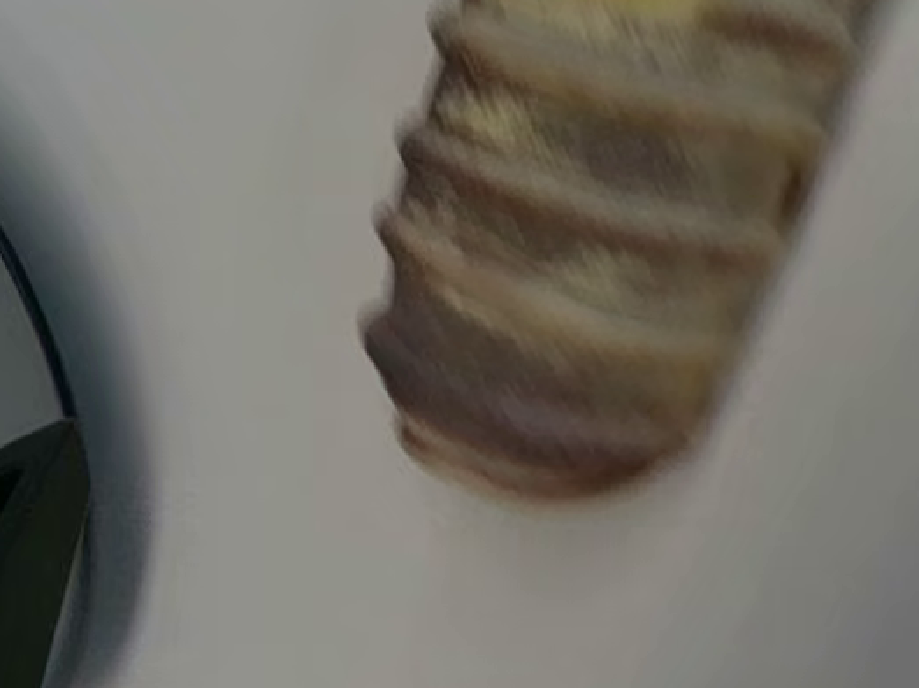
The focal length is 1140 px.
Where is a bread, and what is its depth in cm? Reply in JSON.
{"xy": [615, 141], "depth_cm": 17.0}
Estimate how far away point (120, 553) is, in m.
0.296
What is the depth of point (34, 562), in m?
0.104
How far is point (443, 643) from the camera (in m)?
0.266
